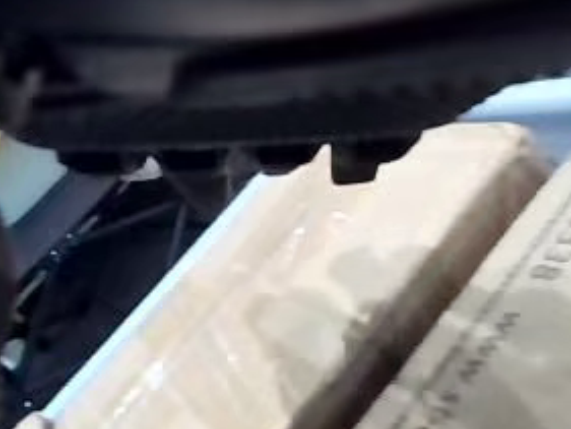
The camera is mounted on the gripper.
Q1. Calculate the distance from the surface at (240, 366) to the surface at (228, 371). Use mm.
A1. 7

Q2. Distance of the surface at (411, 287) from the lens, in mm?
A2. 242

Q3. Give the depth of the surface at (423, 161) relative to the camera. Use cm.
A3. 29.3

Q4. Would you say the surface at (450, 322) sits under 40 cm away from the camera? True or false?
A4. true

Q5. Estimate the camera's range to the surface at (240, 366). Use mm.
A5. 263

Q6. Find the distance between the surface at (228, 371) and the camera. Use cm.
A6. 26.6

